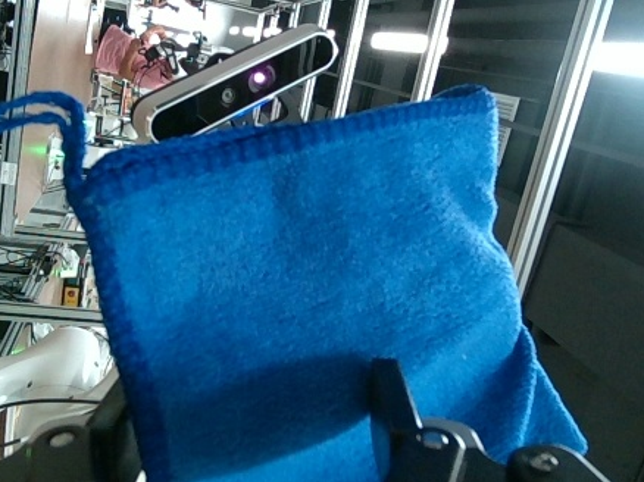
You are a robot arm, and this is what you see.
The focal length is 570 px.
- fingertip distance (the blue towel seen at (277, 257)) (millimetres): 51
